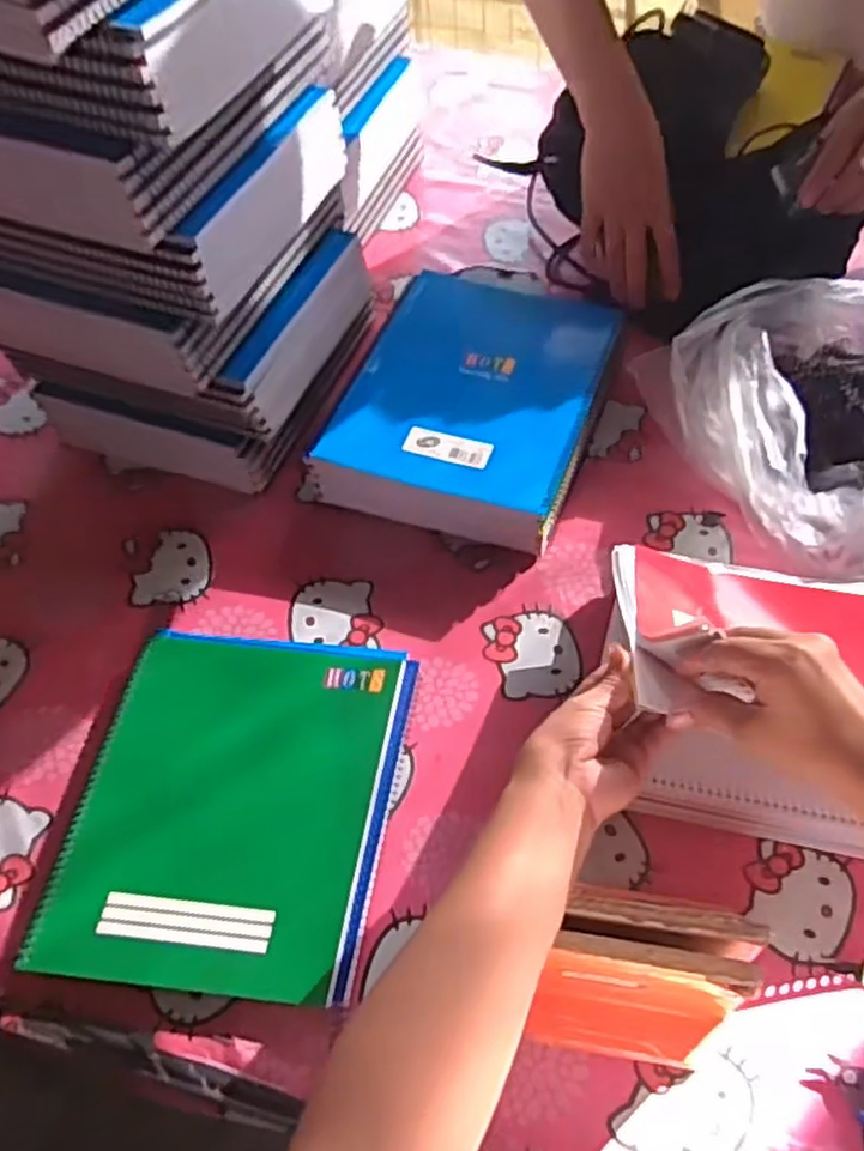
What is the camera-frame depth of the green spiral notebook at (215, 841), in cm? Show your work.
Edges: (254, 640), (180, 992)
True span parallel to the image plane ≈ 25.4 cm
Span in pixels = √((254 - 180)² + (992 - 640)²) = 360 px
Focal length ≈ 830 px
Distance = focal length · true span / span in pixels = 830 · 25.4 / 360 = 58.6 cm
